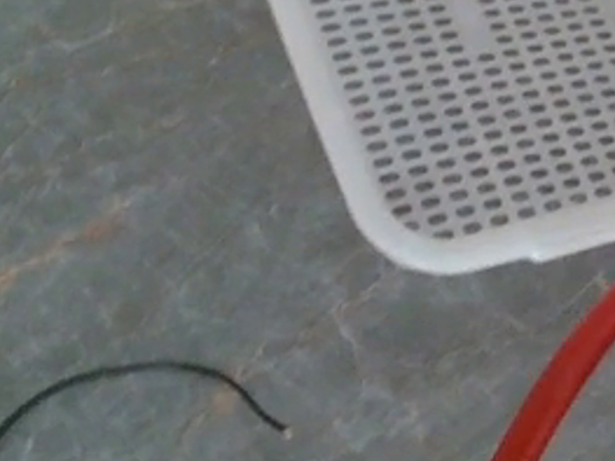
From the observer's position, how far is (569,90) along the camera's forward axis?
50.2 centimetres

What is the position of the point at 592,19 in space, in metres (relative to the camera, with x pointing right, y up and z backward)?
(0.169, 0.126, -0.526)

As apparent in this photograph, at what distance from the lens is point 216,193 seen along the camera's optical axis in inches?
18.27

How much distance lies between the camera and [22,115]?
0.47 meters

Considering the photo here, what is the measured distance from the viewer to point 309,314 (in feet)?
1.45

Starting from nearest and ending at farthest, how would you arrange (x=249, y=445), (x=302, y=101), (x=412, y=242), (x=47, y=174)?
(x=412, y=242)
(x=249, y=445)
(x=47, y=174)
(x=302, y=101)

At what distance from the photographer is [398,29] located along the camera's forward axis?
0.51 m

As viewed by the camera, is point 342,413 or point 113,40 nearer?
point 342,413

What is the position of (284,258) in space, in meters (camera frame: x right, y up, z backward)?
(-0.010, -0.013, -0.453)

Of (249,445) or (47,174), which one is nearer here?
(249,445)

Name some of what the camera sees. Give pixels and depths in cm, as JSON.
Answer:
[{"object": "basket", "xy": [429, 249], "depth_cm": 34.5}]

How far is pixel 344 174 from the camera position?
0.36 m

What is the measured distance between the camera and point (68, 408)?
1.367 ft

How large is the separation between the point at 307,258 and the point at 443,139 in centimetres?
9.7

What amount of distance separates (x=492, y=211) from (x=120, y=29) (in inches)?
8.47

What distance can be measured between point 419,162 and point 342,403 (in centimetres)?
13.0

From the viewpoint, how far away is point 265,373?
1.410 ft

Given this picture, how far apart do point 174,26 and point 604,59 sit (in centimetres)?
24.2
